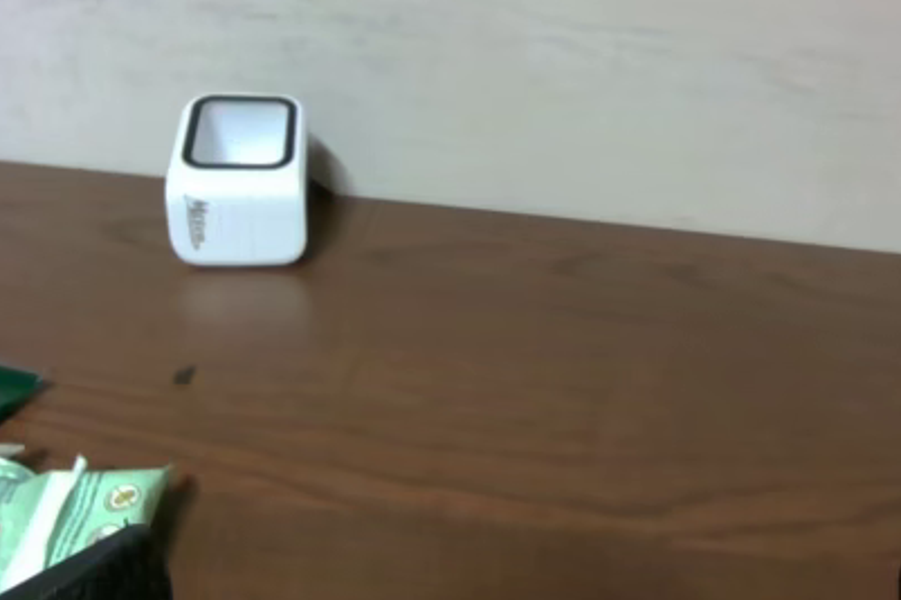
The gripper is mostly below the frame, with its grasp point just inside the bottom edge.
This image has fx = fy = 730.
### From the jaws, how far left or right is the green packet at column 25, row 515 (mm)? Just the number. Positive means right.
-185

### How much does the wrist need to advance for the fingertips to be even with the green packet at column 25, row 515 (mm)? Just the number.
141

